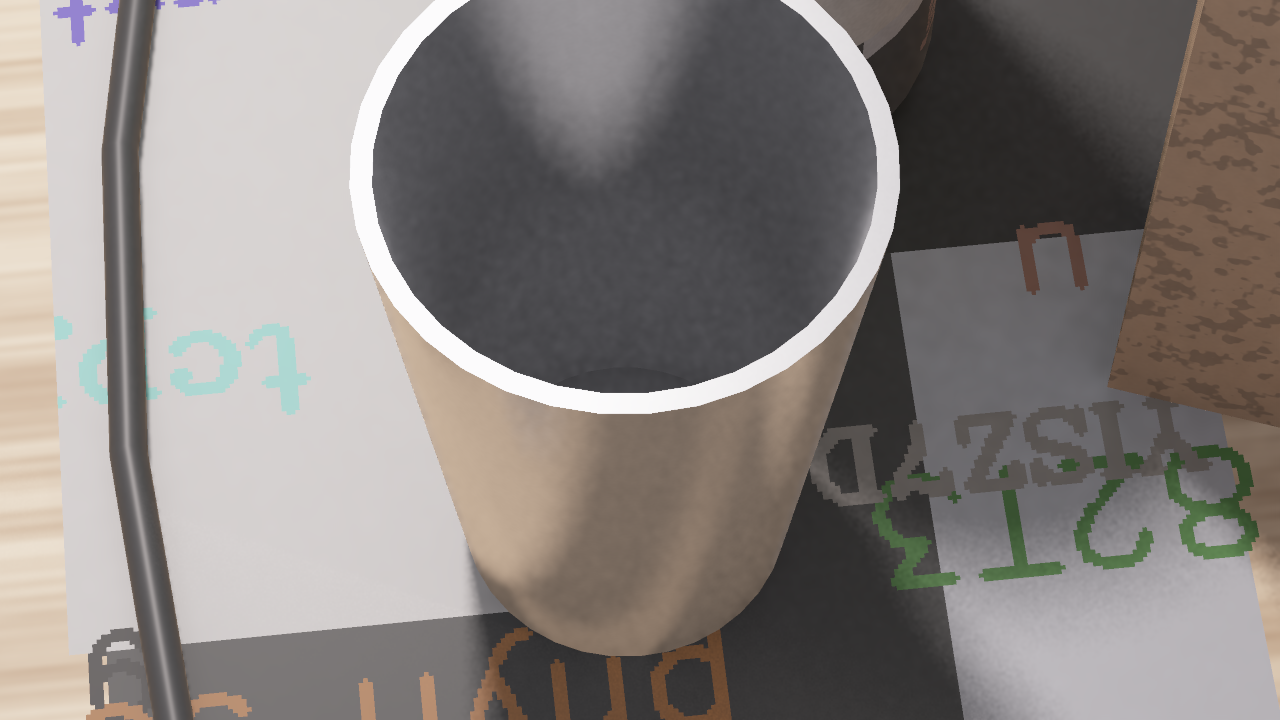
> Pixel 602,496 to the cup at 624,274, how far (inches)? Answer in JSON.
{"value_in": 2.9}
> Find the distance between pixel 673,17 and pixel 40,387. (in inches) Answer in JSON.
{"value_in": 5.5}
> I'm trying to tell which is farther from the camera, pixel 69,427 or pixel 602,496. Answer in JSON.
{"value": "pixel 69,427"}
> Tell me the distance from the camera to pixel 1205,509. (in inches) Answer in JSON.
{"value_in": 24.1}
